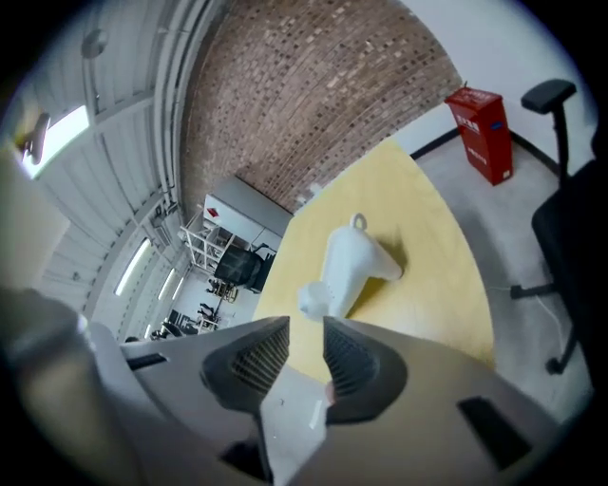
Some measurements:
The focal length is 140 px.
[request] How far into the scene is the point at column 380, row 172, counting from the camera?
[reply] Around 30.8 cm
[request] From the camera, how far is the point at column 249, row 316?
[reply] Around 258.8 cm
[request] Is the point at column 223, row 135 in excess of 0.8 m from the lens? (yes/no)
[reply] Yes
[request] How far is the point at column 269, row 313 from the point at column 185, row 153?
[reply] Around 262.8 cm
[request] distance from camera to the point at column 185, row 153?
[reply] Around 157.5 cm
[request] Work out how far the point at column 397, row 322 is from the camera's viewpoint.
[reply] Around 14.4 cm
